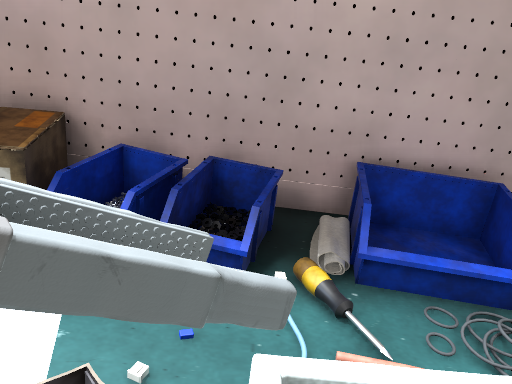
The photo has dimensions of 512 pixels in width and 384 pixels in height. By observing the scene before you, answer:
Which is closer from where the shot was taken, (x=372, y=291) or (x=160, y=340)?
(x=160, y=340)

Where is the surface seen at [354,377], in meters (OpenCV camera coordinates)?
(0.064, 0.121, 0.314)

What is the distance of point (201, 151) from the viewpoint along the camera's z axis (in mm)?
657

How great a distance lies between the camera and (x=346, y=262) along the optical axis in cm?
55.4

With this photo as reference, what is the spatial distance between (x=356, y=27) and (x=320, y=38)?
4.5cm

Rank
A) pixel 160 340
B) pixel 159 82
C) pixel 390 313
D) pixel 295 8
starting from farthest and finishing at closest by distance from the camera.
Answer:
pixel 159 82, pixel 295 8, pixel 390 313, pixel 160 340

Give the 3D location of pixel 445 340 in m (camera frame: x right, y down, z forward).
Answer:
(0.179, 0.141, 0.455)

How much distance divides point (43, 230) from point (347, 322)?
38.8cm

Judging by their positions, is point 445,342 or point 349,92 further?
point 349,92

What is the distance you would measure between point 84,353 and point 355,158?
0.416 m

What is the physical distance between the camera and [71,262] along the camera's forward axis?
0.392ft

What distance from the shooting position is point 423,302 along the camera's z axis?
50.8 centimetres

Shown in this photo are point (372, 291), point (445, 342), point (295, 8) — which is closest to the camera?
point (445, 342)

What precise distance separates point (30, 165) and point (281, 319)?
1.470 ft

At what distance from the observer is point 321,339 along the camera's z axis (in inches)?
17.21

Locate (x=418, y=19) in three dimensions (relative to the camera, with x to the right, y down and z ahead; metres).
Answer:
(0.195, -0.207, 0.575)

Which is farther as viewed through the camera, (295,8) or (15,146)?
(295,8)

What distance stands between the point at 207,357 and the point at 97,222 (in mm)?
248

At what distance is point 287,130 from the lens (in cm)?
63.8

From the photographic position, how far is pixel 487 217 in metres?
0.639

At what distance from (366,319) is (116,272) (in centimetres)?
38.7

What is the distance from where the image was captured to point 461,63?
593 millimetres

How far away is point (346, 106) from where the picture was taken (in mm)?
622
